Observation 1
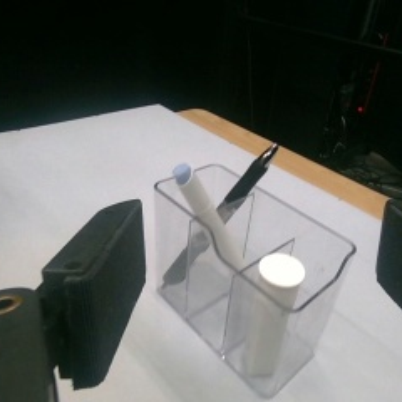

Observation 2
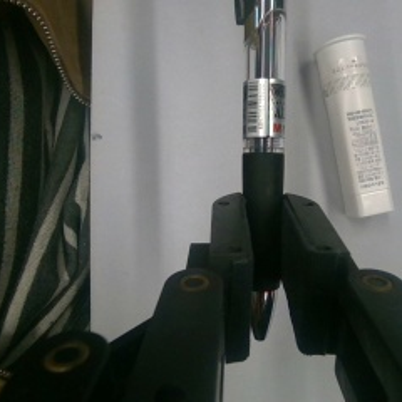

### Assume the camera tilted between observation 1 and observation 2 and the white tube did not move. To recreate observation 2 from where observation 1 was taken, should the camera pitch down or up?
down

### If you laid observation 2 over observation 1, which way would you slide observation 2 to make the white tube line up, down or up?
down

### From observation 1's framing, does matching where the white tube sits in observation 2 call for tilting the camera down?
yes

